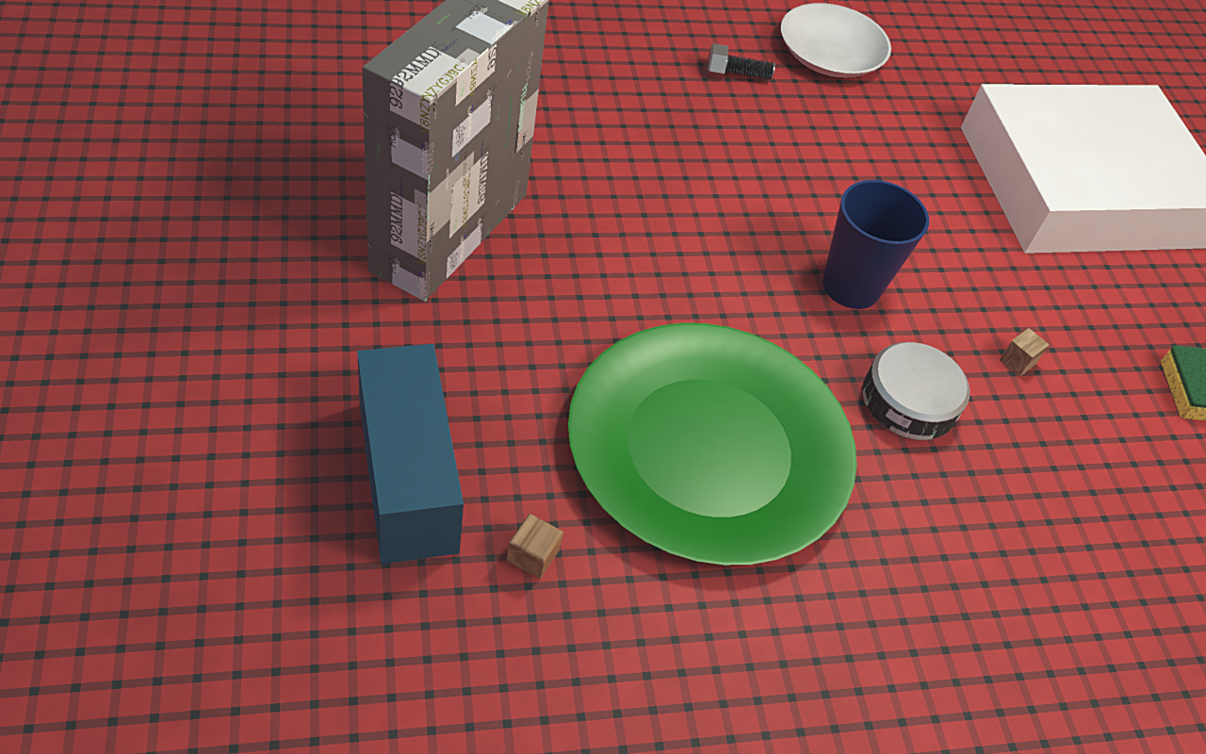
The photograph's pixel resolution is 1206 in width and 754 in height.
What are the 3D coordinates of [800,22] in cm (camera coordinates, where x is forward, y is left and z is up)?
(132.1, -22.2, 39.9)

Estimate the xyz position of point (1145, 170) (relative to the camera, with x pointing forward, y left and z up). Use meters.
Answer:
(1.168, -0.539, 0.206)

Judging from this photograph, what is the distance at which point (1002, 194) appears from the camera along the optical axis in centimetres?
119.2

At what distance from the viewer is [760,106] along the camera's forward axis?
4.074ft

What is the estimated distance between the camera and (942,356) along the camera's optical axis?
1010 millimetres

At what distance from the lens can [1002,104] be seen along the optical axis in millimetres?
1204

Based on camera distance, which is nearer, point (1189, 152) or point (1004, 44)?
point (1189, 152)

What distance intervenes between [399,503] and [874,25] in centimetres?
82.9

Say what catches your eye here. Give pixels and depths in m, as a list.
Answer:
- cup [867, 255]: 1.015 m
- box [448, 136]: 0.899 m

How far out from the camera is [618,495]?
90.4 centimetres

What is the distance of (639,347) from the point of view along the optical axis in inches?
39.17

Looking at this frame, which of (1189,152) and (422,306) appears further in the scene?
(1189,152)

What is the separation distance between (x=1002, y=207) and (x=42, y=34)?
972 mm

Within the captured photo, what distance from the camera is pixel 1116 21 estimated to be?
1439mm

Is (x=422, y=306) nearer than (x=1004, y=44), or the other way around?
(x=422, y=306)

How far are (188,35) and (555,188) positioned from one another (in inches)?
16.26

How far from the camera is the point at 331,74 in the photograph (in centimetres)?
118.0

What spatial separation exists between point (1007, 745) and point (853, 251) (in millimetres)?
421
